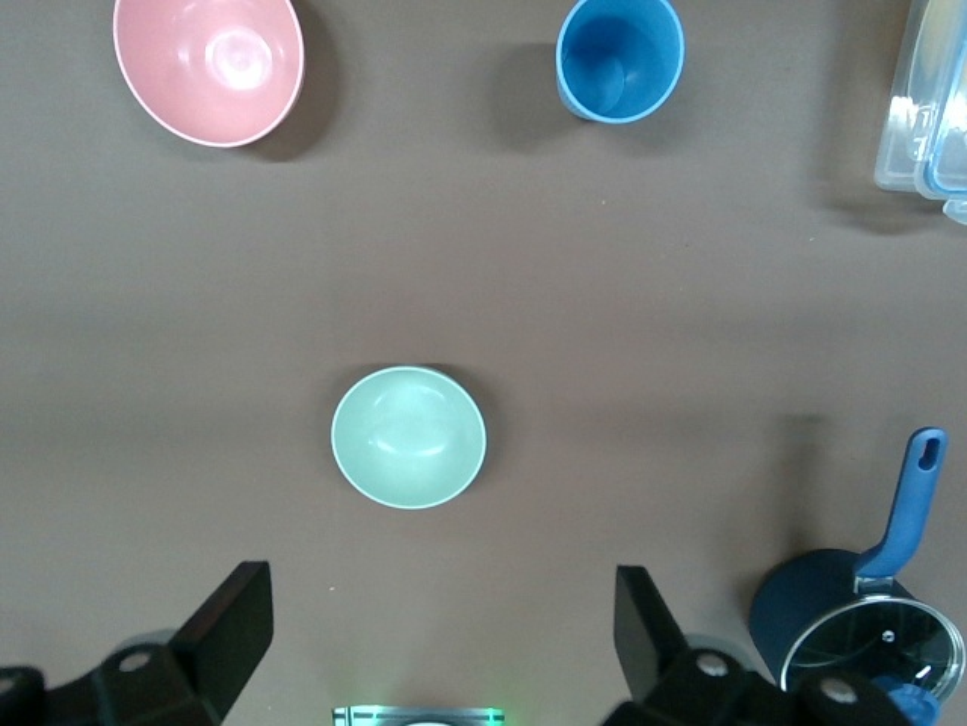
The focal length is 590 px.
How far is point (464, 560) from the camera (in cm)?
61.1
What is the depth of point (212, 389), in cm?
55.1
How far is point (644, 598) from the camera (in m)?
0.13
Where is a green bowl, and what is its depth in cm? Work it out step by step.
Location: (408, 430)
Endpoints: (331, 437), (485, 437)
Size in the image = 485 - 331 = 154 px
True size ≈ 13.9 cm
Depth = focal length * true size / size in the image = 590 * 13.9 / 154 = 53.3 cm
